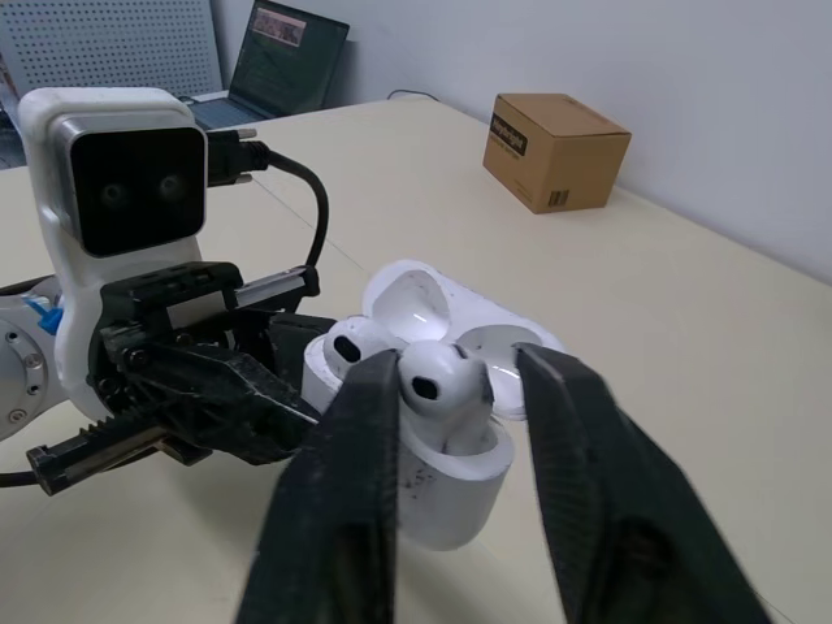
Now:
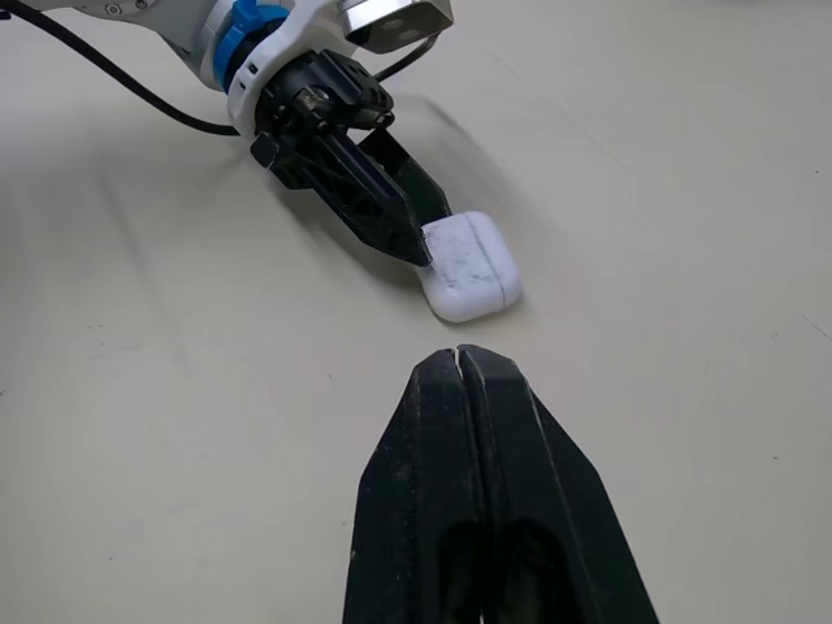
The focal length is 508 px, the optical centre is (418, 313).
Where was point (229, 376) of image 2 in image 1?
out of view
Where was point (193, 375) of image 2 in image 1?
out of view
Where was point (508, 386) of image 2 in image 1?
on the gripper
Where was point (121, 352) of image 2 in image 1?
out of view
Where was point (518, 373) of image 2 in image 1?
on the gripper
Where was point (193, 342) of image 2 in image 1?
out of view
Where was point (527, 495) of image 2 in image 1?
on the gripper
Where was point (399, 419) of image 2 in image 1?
on the gripper
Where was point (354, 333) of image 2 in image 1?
out of view
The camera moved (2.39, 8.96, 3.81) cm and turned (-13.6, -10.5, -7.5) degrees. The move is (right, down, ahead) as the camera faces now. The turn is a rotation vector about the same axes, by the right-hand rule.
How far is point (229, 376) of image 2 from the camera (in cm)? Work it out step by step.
In image 1: out of view, so can't triangulate
Depth ≈ 24.6 cm
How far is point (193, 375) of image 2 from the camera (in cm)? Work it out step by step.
In image 1: out of view, so can't triangulate
Depth ≈ 24.6 cm
